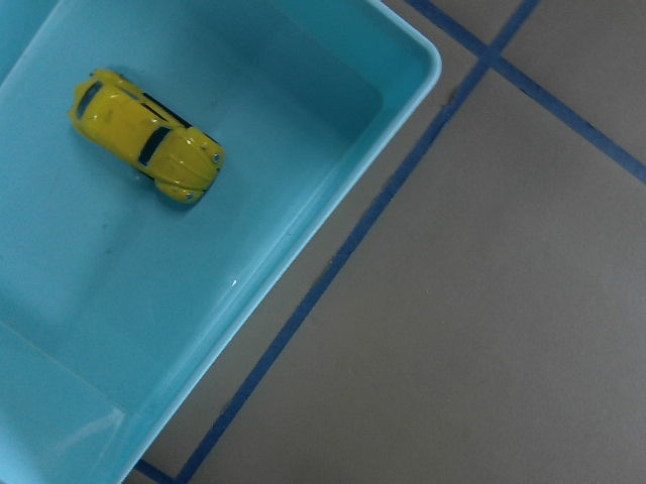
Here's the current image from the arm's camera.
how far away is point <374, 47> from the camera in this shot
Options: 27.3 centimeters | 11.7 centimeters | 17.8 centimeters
27.3 centimeters

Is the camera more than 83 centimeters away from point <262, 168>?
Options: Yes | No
No

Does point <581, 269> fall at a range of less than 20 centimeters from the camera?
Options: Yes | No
No

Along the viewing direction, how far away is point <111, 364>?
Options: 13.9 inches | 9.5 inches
13.9 inches

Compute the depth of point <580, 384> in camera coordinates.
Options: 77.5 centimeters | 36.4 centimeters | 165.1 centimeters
36.4 centimeters

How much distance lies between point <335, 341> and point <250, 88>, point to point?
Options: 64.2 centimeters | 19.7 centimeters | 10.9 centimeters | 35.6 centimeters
19.7 centimeters

